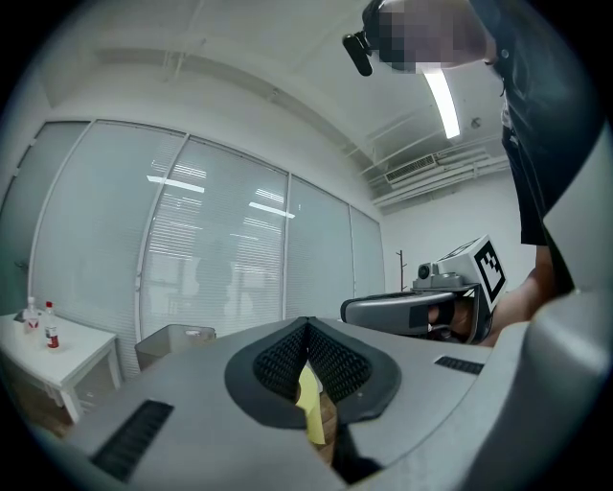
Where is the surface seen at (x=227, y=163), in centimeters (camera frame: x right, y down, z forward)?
(-70.8, -74.8, 110.8)

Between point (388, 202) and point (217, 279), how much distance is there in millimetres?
3126

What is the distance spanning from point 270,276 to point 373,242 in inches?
79.52

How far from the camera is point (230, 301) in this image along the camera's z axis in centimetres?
95.4

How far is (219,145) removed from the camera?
1.060 meters

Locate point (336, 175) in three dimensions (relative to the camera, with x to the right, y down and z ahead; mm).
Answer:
(484, -1121, 2143)

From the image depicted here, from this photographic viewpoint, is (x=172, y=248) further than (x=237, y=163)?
No

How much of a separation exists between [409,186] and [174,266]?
3.369m

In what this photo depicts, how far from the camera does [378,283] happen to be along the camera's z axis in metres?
2.377

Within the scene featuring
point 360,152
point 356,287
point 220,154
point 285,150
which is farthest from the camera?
point 360,152

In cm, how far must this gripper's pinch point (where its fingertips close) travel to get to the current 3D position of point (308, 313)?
138.0

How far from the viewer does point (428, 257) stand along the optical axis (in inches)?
88.12

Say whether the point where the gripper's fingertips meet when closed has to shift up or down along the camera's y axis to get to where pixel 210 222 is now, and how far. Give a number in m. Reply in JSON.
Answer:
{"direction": "up", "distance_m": 0.229}

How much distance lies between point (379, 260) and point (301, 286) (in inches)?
73.27

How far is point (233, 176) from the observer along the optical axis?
3.706ft

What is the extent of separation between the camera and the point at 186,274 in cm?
80.3

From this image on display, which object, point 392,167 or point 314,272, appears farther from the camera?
point 392,167

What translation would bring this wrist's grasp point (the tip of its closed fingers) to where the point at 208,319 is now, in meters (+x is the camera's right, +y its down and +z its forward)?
(-0.685, 0.455, 0.719)

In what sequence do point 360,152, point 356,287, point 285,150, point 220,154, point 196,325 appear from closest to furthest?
1. point 196,325
2. point 220,154
3. point 285,150
4. point 356,287
5. point 360,152

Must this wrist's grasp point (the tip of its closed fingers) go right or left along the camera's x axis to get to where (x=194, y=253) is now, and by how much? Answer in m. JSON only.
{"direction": "left", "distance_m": 0.780}

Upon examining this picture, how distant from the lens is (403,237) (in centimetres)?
262.0

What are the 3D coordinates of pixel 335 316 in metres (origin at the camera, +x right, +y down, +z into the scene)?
(0.343, 0.821, 1.571)

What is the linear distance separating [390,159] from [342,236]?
2099mm

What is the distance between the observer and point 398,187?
93.39 inches

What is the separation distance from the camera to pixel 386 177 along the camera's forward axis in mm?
2288

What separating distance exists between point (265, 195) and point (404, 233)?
2.737 meters

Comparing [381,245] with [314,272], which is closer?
[314,272]
